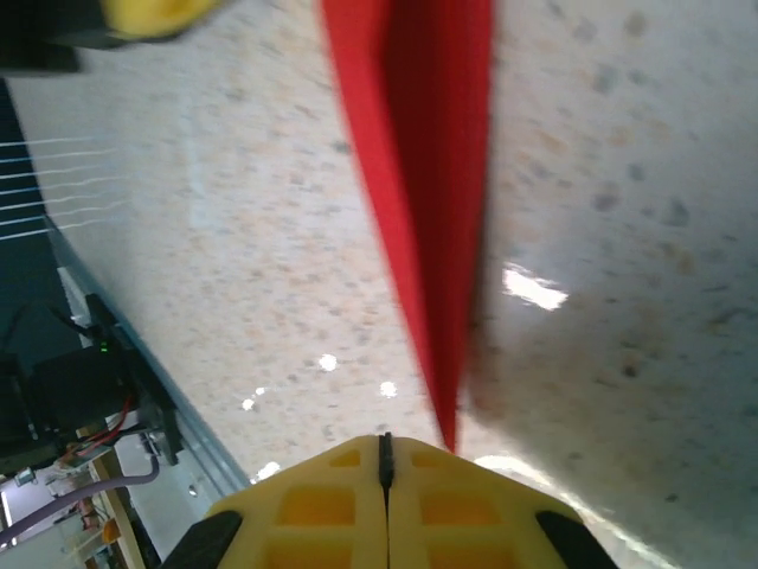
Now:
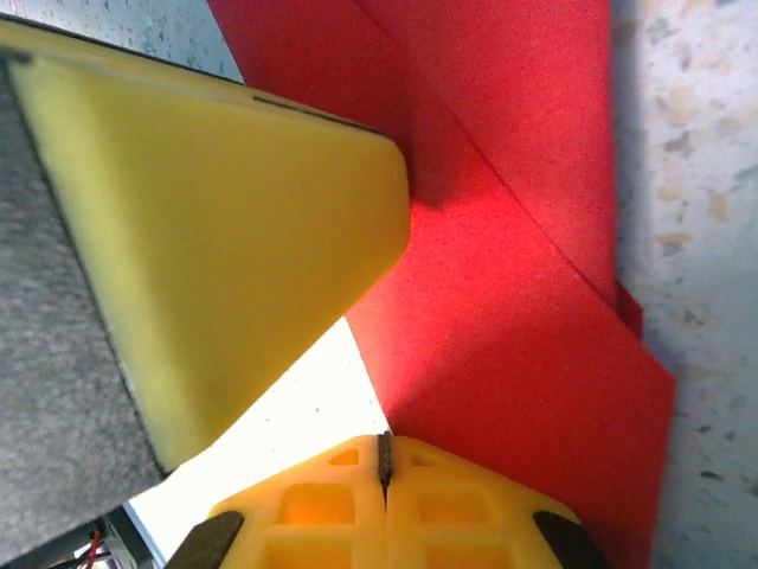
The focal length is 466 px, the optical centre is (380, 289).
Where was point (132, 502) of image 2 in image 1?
[155, 354]
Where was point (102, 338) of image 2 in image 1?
out of view
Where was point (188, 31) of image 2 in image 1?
out of view
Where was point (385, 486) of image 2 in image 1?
on the gripper
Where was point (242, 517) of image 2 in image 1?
on the gripper
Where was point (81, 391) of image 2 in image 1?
out of view
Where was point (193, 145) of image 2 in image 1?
out of view
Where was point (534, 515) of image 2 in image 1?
on the gripper
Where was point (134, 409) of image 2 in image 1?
out of view
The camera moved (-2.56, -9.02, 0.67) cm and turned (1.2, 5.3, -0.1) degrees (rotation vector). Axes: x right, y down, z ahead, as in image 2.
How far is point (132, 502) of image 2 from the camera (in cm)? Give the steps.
In image 1: (155, 354)
Lens distortion: small
With the camera's turn undone = (155, 354) rotated by (-1.2, -5.3, 0.1) degrees = (98, 367)
Shift in y = 367 - 502 = -135 px
Pixels from centre = 367 - 289 = 78 px
Depth = (focal length * move down - pixels from centre * move ahead) / shift = (466 * (-9.02) - 78 * 0.67) / (-135) = (-4203.32 - 52.26) / (-135) = -4255.58 / (-135) = 31.5 cm
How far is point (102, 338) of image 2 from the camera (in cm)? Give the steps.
In image 1: out of view, so can't triangulate
Estimated depth: about 3.4 cm
